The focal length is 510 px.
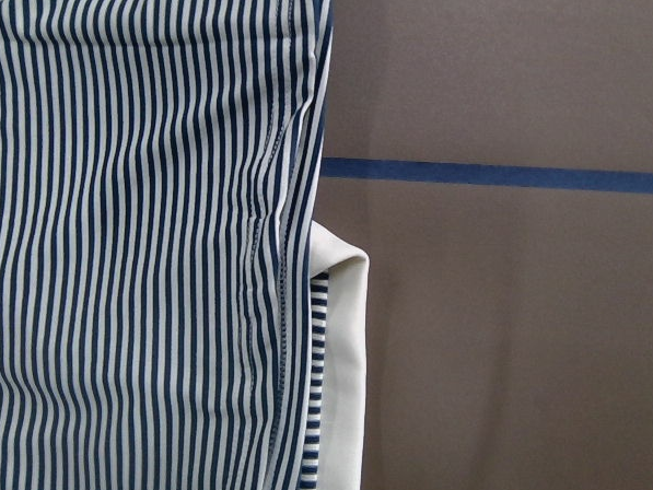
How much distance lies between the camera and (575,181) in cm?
24.6

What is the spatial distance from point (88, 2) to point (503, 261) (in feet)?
0.81

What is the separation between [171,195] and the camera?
25.0 centimetres

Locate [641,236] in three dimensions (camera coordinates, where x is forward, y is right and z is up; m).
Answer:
(0.243, 0.151, 0.004)

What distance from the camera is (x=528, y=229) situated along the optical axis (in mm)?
246

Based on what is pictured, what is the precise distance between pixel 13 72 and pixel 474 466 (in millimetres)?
304

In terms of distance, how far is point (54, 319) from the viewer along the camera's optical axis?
0.25m

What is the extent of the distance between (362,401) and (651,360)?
13.9 cm

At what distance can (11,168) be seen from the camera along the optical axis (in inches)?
10.15

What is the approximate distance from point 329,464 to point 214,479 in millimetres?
56

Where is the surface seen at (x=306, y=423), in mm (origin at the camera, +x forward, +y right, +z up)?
(234, -9, -82)

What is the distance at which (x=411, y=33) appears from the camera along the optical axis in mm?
252

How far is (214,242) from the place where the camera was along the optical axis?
0.794ft

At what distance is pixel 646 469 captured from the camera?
240 millimetres

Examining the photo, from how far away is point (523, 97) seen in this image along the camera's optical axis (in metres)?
0.25

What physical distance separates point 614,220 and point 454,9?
0.424ft

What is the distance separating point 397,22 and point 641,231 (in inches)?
6.14

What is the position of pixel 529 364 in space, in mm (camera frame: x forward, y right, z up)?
(245, 98, -58)
